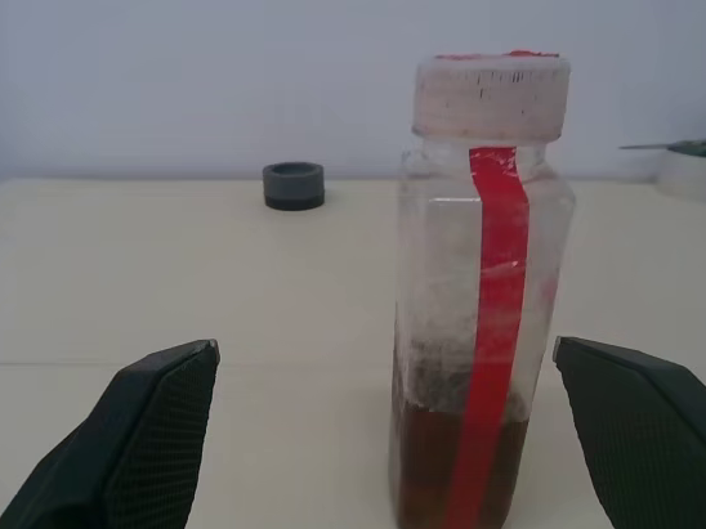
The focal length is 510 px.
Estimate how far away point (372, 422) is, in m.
0.238
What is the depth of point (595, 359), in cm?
8.8
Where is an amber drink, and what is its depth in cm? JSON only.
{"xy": [460, 469], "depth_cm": 16.6}
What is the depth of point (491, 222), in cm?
12.8
